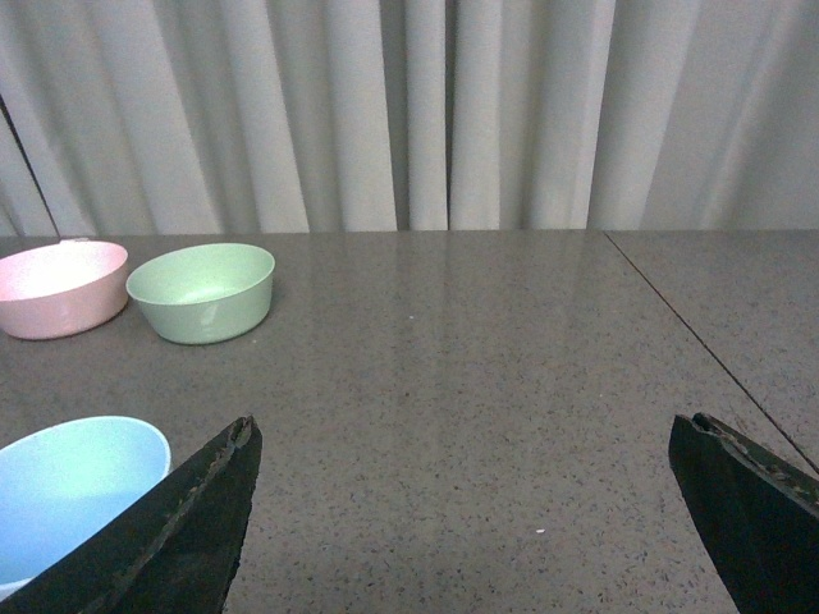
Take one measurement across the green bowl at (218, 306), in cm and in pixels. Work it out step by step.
True size: about 9.8 cm
Opposite edges: (140, 305), (271, 283)
Size in pixels = sqrt((271 - 140)^2 + (305 - 283)^2) = 133 px
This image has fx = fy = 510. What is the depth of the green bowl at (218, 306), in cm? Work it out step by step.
Distance = focal length * true size / size in pixels = 510 * 9.8 / 133 = 37.6 cm
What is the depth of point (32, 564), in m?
0.20
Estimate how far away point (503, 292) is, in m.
0.48
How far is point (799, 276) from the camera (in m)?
0.51
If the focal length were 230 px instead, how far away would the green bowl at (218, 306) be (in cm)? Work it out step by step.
Distance = focal length * true size / size in pixels = 230 * 9.8 / 133 = 16.9 cm
